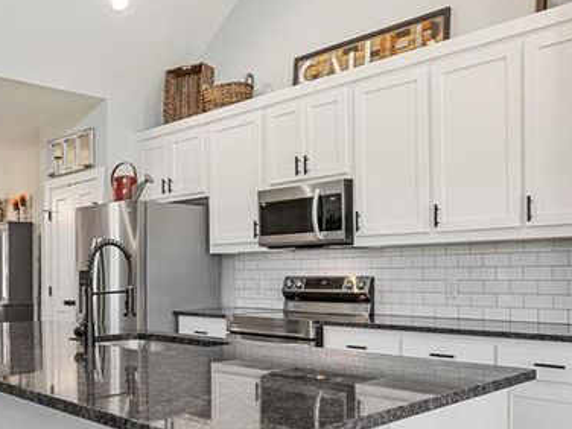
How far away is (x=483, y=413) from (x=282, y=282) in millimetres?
3150

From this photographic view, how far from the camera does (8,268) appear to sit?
663 cm

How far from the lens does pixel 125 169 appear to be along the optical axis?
5264mm

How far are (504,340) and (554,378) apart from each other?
0.26 meters

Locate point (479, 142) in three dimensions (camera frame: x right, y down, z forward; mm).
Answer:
(965, -348, 3424)

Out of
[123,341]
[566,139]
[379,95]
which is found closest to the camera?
[123,341]

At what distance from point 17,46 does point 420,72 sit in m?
2.82

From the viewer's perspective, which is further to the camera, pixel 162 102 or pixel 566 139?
pixel 162 102

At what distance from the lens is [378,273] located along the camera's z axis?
164 inches

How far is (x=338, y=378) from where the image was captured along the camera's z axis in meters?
1.56

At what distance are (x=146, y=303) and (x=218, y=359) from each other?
8.92ft

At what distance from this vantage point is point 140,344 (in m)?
2.39

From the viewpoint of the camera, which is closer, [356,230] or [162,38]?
[356,230]

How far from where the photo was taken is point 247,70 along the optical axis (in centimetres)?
515

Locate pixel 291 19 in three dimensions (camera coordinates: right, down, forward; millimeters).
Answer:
(15, -1405, 4896)

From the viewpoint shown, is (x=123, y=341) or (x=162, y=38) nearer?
(x=123, y=341)

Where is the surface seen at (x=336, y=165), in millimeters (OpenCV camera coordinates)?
(294, -285, 4023)

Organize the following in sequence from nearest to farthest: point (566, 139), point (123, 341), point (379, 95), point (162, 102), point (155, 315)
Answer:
1. point (123, 341)
2. point (566, 139)
3. point (379, 95)
4. point (155, 315)
5. point (162, 102)

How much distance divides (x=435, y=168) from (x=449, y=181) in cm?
11

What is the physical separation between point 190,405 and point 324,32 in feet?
12.6

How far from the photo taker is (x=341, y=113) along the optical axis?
4.02 meters

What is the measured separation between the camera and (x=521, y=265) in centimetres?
360

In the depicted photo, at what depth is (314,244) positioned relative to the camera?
4.02 m
